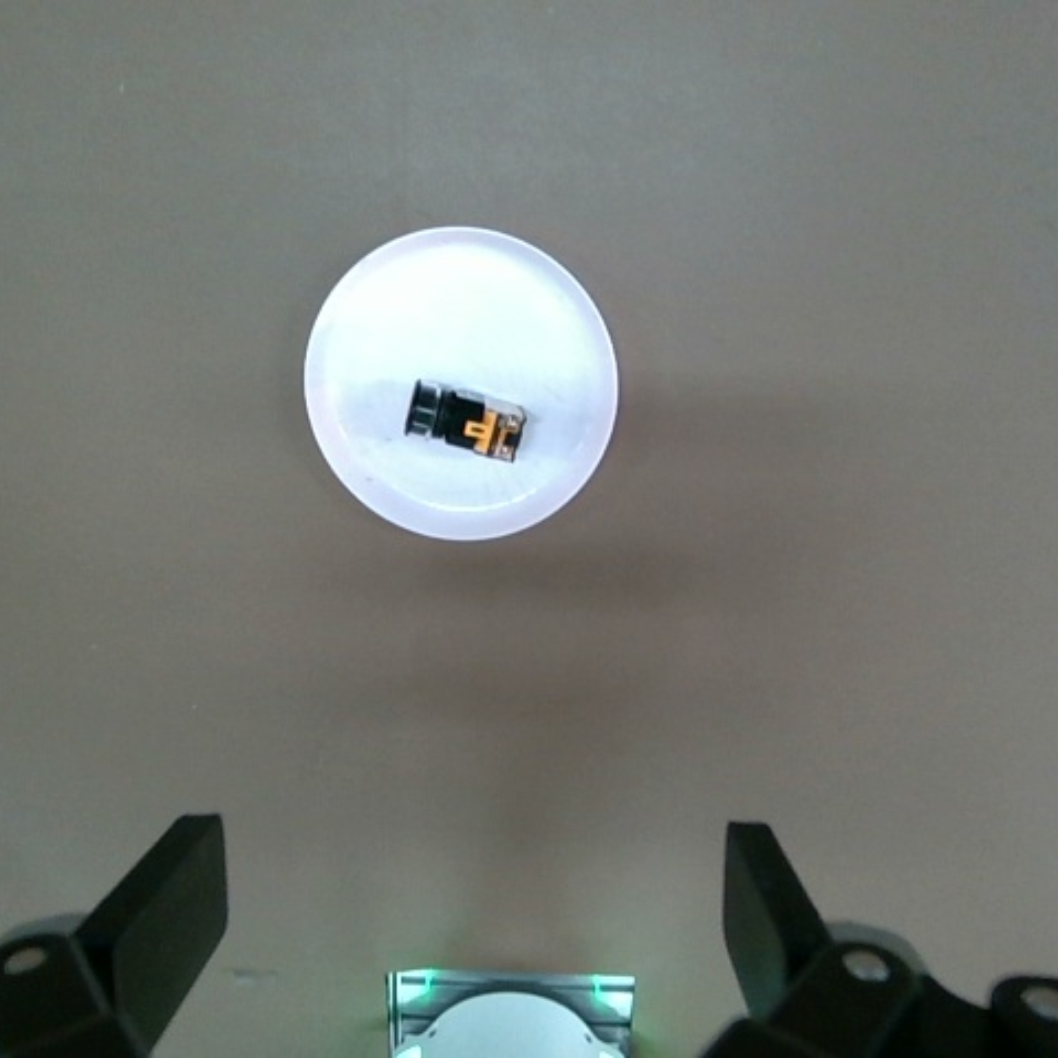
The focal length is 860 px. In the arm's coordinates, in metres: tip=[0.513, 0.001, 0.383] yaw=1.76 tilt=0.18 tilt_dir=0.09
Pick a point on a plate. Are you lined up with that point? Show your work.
Plate: at (492, 298)
Spot straight below the gripper: (525, 447)
Gap right in the image ≈ -0.018 m
Gap up in the image ≈ 0.090 m
Image right, in the arm's axes = (cos(yaw), sin(yaw)) = (cos(1.76), sin(1.76)) = (-0.188, 0.982)
Image up, in the arm's axes = (-sin(yaw), cos(yaw)) = (-0.982, -0.188)
Move = gap right × image right + gap up × image up = -0.018 × (-0.188, 0.982) + 0.090 × (-0.982, -0.188) = (-0.085, -0.035) m
Goal = tip + move = (0.513, 0.001) + (-0.085, -0.035) = (0.428, -0.034) m
Distance to move = √((-0.085)² + (-0.035)²) = 0.092 m
Lined up (within 0.02 m)? 0.092 ≥ 0.02, so no
